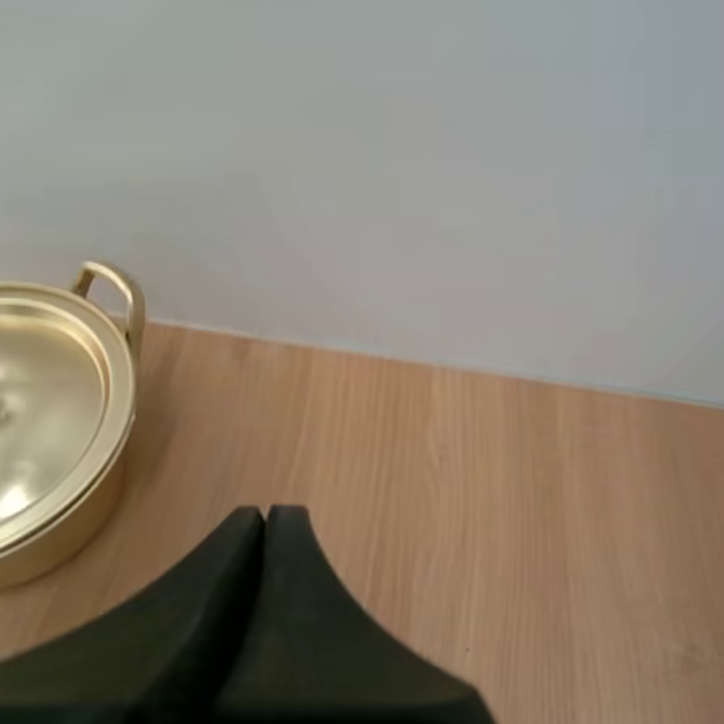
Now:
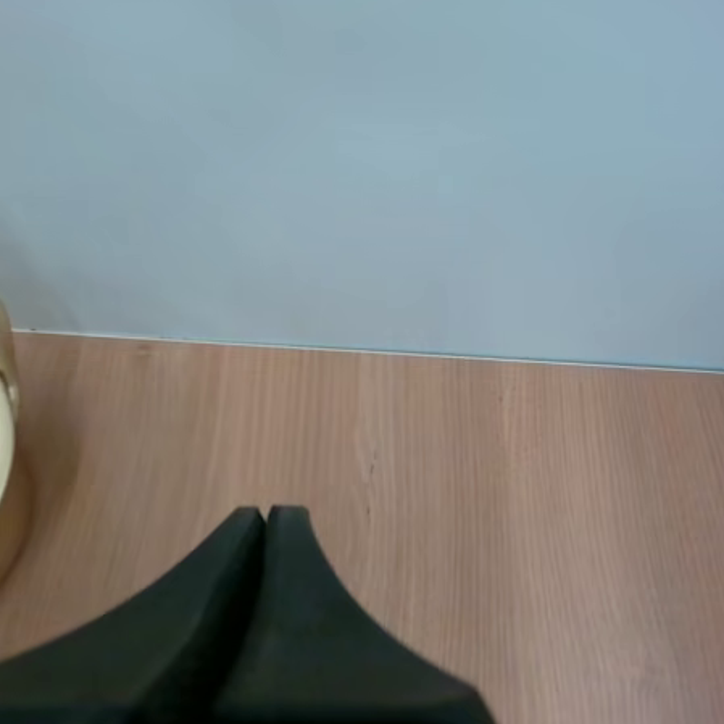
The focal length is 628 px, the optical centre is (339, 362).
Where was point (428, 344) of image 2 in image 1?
[492, 361]
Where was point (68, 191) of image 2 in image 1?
[225, 189]
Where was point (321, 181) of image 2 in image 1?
[436, 198]
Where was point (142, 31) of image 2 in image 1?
[330, 63]
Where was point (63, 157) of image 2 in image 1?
[232, 159]
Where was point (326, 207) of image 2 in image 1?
[435, 222]
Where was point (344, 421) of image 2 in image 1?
[417, 418]
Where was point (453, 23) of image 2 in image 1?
[566, 78]
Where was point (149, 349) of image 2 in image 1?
[247, 344]
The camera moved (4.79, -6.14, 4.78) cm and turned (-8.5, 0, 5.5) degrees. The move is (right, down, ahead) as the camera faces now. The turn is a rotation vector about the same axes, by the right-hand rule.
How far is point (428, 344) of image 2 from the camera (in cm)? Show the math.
Same point in image 1: (492, 361)
Lens distortion: small
With the camera's turn undone = (492, 361) rotated by (8.5, 0, -5.5) degrees = (489, 252)
Parallax in y = 252 - 344 = -92 px
Pixels from centre = 252 - 362 = -110 px
Depth = (focal length * move down - pixels from centre * move ahead) / parallax = (628 * (-6.14) - (-110) * 4.78) / (-92) = (-3855.92 - (-525.8)) / (-92) = -3330.12 / (-92) = 36.2 cm
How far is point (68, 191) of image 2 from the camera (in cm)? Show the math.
Same point in image 1: (225, 189)
Lens distortion: small
With the camera's turn undone = (225, 189) rotated by (8.5, 0, -5.5) degrees = (197, 97)
Parallax in x = 197 - 68 = 129 px
Pixels from centre = 197 - 339 = -142 px
Depth = (focal length * move right - pixels from centre * move ahead) / parallax = (628 * 4.79 - (-142) * 4.78) / 129 = (3008.12 - (-678.76)) / 129 = 3686.88 / 129 = 28.6 cm
